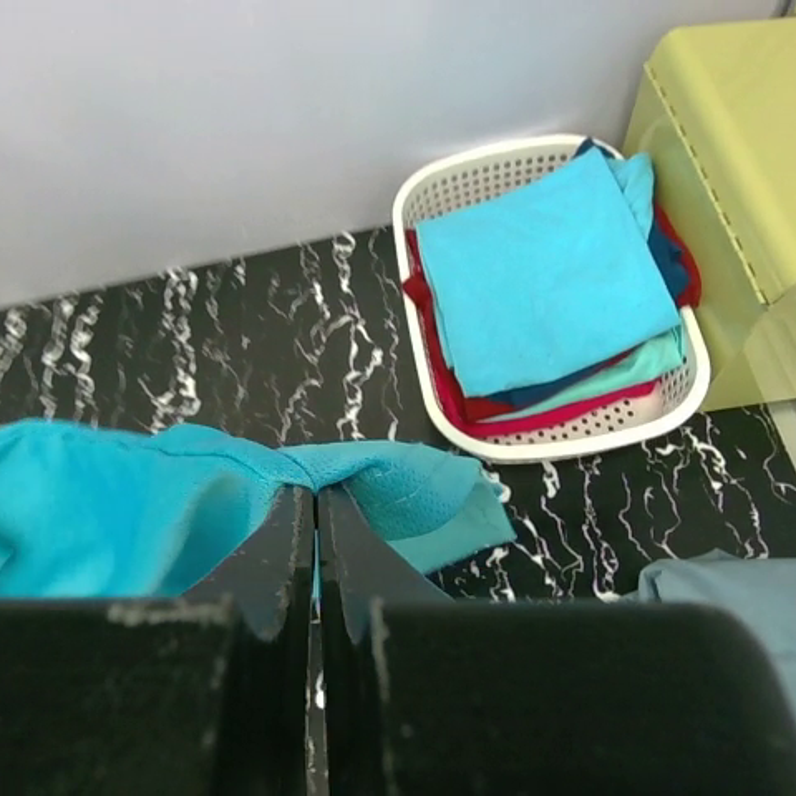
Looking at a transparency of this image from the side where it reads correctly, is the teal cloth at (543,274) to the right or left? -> right
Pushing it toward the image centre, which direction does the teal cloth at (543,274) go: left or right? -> left
